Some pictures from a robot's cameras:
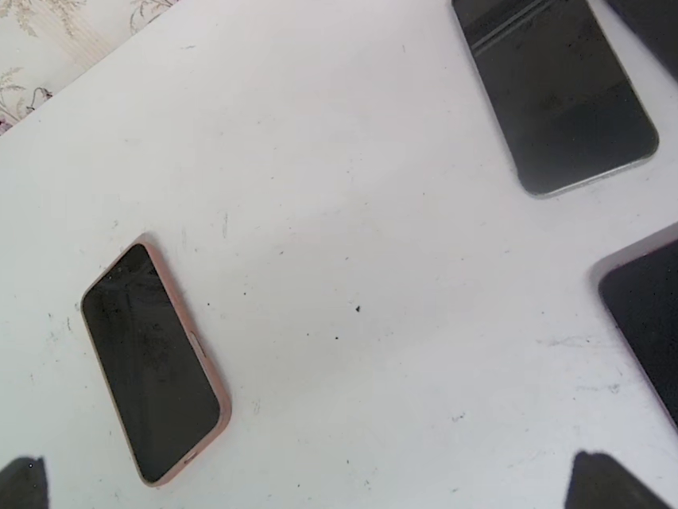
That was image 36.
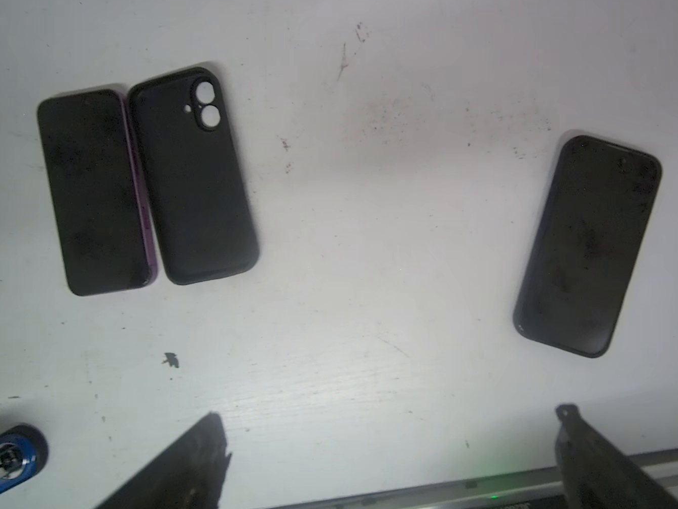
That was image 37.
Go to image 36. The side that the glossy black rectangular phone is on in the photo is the left.
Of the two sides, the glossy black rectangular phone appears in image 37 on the left.
